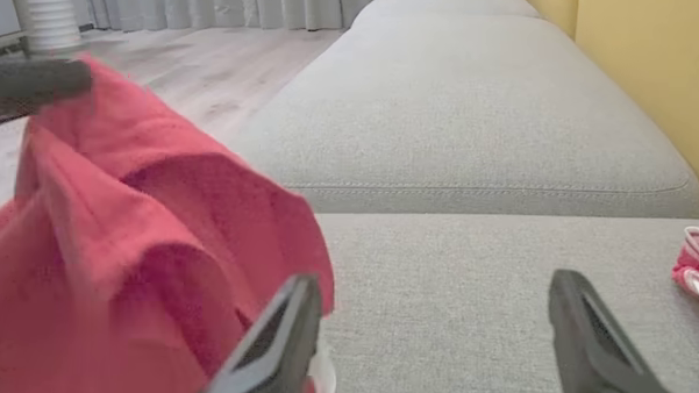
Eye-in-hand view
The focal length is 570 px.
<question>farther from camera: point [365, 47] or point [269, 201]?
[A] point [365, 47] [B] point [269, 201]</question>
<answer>A</answer>
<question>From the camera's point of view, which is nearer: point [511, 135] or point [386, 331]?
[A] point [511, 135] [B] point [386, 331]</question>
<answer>B</answer>
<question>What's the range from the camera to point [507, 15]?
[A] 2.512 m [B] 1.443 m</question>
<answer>B</answer>
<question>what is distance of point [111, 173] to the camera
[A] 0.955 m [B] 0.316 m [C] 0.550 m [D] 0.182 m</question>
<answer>D</answer>
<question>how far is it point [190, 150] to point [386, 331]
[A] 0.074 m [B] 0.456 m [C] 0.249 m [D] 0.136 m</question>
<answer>D</answer>
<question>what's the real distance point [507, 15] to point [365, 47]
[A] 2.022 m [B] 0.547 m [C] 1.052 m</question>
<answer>B</answer>
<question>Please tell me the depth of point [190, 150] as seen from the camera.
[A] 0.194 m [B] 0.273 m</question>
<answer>A</answer>
